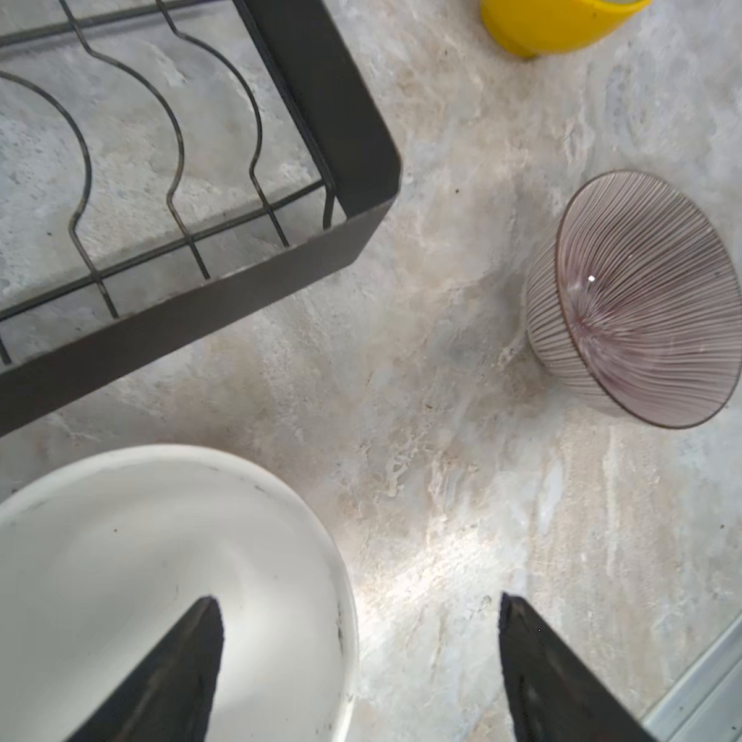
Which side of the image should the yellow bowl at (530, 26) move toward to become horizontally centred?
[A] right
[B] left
[B]
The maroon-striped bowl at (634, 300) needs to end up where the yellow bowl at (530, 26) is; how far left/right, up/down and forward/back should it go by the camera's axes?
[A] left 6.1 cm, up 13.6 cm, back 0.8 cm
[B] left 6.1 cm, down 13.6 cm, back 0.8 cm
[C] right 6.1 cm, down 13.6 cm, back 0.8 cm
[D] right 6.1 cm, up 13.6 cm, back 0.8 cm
[A]
